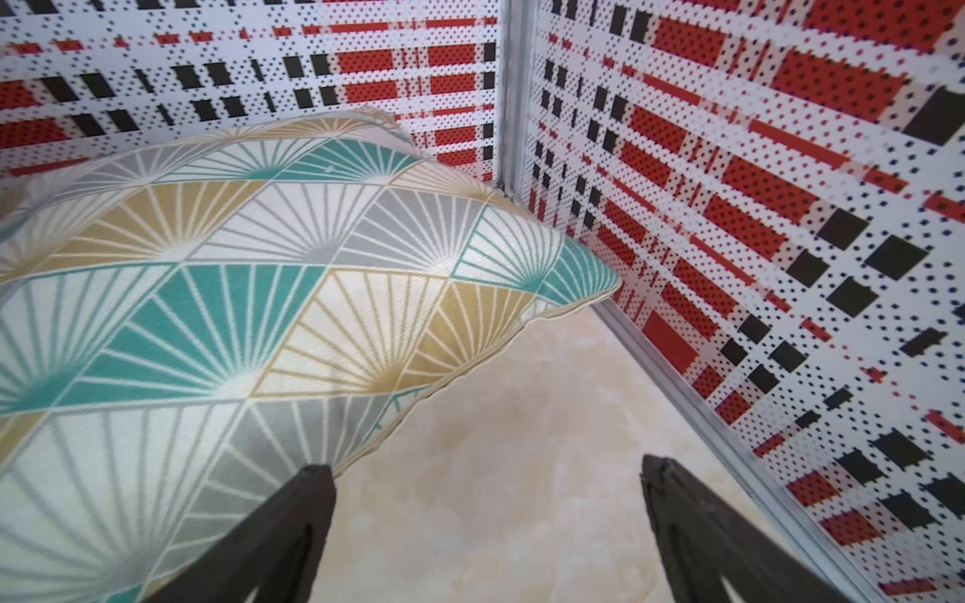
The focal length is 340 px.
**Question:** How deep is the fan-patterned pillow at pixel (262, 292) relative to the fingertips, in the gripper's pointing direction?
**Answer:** The fan-patterned pillow at pixel (262, 292) is 10.1 cm ahead.

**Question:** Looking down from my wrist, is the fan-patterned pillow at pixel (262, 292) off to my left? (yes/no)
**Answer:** Yes.

